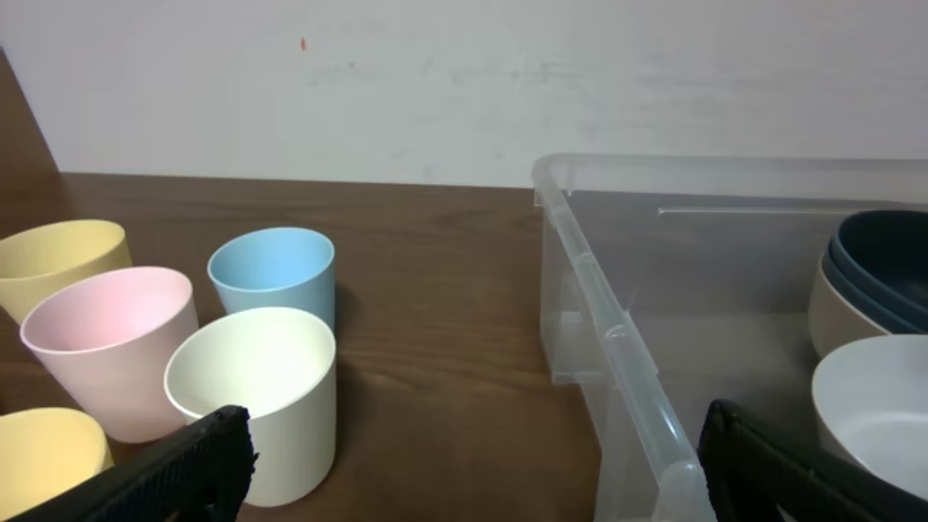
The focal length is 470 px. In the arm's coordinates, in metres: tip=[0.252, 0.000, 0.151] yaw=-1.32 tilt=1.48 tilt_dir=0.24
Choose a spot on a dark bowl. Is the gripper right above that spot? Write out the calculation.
Dark bowl: at (888, 254)
Going straight down, the gripper lands: below the image
Offset right in the image: about 0.320 m
Offset up in the image: about 0.237 m
Image right, in the arm's axes = (cos(yaw), sin(yaw)) = (cos(-1.32), sin(-1.32)) = (0.248, -0.969)
Image up, in the arm's axes = (-sin(yaw), cos(yaw)) = (0.969, 0.248)
Move = offset right * image right + offset up * image up = 0.320 * (0.248, -0.969) + 0.237 * (0.969, 0.248) = (0.309, -0.251) m
New position = tip + move = (0.252, 0.000) + (0.309, -0.251) = (0.561, -0.251) m
Length of the move = sqrt(0.309^2 + (-0.251)^2) = 0.398 m
Lined up (within 0.02 m)? 0.398 >= 0.02, so no
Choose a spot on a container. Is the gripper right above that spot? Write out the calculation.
Container: at (624, 350)
Going straight down, the gripper lands: below the image
Offset right in the image: about 0.057 m
Offset up in the image: about 0.061 m
Image right, in the arm's axes = (cos(yaw), sin(yaw)) = (cos(-1.32), sin(-1.32)) = (0.248, -0.969)
Image up, in the arm's axes = (-sin(yaw), cos(yaw)) = (0.969, 0.248)
Move = offset right * image right + offset up * image up = 0.057 * (0.248, -0.969) + 0.061 * (0.969, 0.248) = (0.073, -0.040) m
New position = tip + move = (0.252, 0.000) + (0.073, -0.040) = (0.325, -0.040) m
Length of the move = sqrt(0.073^2 + (-0.040)^2) = 0.083 m
Lined up (within 0.02 m)? 0.083 >= 0.02, so no
